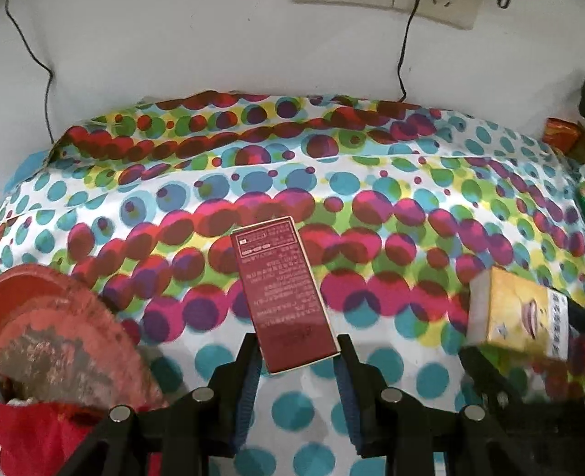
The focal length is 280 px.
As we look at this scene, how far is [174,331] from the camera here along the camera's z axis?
16.3 centimetres

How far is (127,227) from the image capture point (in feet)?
0.660

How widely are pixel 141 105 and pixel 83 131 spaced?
7.1cm

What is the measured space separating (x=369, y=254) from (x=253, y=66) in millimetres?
203

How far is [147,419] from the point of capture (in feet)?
0.208

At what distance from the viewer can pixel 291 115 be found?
26.1cm

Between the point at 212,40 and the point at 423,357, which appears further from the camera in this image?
the point at 212,40

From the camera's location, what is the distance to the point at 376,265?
0.183 metres

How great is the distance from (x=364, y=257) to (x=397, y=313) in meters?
0.044

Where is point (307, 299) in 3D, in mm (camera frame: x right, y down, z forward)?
(6, 24, 106)

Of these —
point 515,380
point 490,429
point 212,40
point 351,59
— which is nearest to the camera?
point 490,429

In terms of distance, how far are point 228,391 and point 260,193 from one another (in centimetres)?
16.1

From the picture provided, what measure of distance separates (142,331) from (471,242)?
254mm

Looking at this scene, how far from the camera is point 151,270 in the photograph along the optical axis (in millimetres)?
184

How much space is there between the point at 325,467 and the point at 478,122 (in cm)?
36.7

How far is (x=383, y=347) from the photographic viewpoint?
0.156m

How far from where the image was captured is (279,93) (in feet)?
0.860

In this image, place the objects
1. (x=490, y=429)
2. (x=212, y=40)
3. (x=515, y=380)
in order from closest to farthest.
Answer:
(x=490, y=429), (x=515, y=380), (x=212, y=40)

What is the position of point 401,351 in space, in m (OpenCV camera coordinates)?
(0.068, 0.069, 0.154)

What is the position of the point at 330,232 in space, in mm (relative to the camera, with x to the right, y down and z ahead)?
(27, -4, 196)

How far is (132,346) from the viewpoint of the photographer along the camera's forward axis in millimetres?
122
